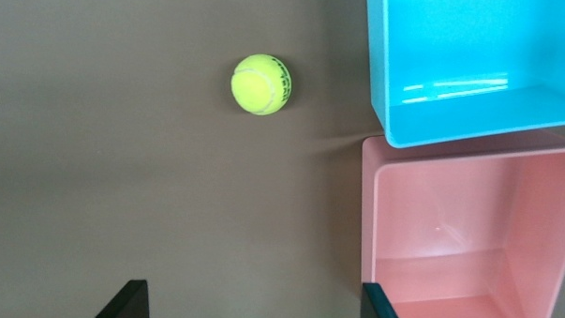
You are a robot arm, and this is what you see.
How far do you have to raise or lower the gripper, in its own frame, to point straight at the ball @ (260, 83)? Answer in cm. Up 11.0cm.
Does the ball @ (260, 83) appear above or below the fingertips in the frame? Above.
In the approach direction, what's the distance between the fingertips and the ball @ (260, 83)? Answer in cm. Around 21.3cm.
